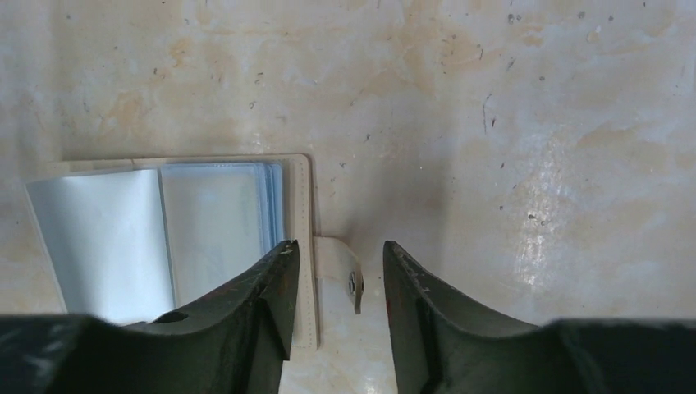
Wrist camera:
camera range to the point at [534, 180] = 147 mm
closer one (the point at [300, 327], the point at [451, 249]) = the point at [451, 249]
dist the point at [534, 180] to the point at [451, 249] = 45 mm
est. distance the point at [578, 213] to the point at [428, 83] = 82 mm
